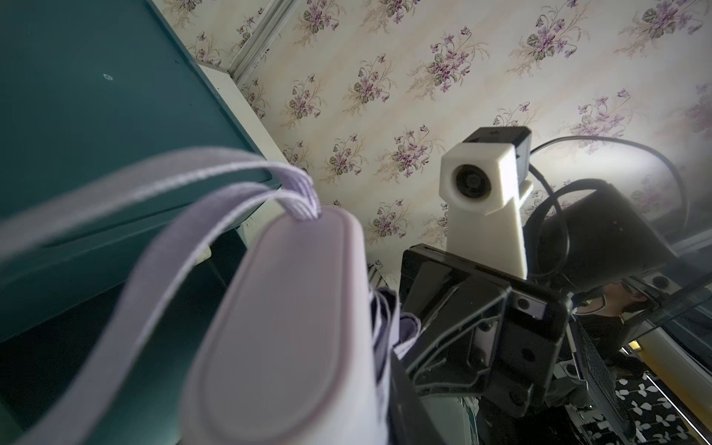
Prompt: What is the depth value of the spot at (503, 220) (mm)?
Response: Approx. 143 mm.

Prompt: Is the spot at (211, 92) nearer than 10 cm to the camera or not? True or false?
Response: False.

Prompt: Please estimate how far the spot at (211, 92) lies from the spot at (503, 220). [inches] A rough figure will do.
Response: Approx. 10 in.

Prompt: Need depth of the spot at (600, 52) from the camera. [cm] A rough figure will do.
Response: Approx. 58 cm.

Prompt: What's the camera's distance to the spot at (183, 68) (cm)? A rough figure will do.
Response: Approx. 23 cm.

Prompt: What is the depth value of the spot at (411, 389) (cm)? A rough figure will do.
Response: Approx. 7 cm.

